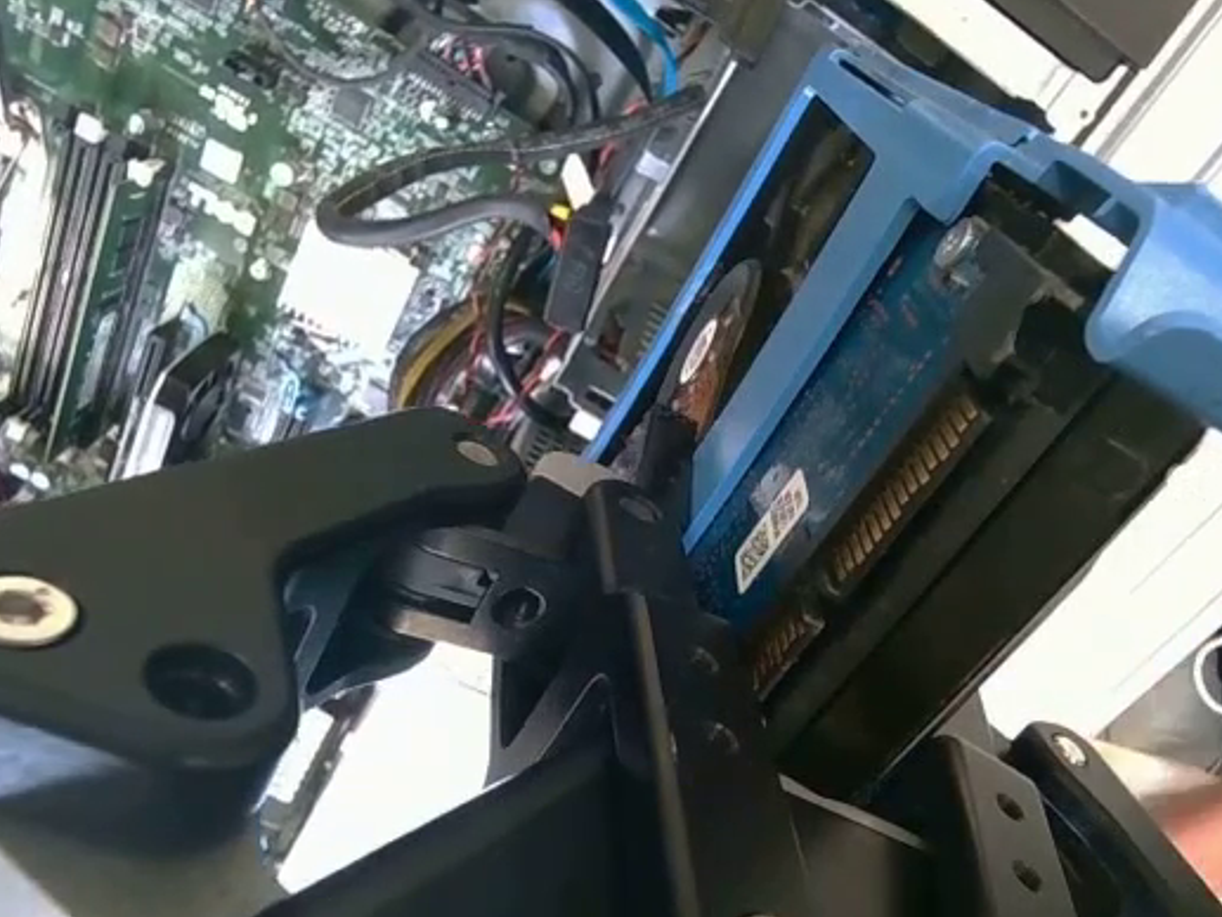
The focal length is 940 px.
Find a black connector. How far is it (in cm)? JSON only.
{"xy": [580, 265], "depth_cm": 17.5}
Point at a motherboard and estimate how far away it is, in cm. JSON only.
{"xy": [159, 126], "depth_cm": 35.3}
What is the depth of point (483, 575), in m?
0.10
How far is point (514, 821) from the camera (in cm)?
7.4
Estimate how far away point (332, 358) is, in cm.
39.9
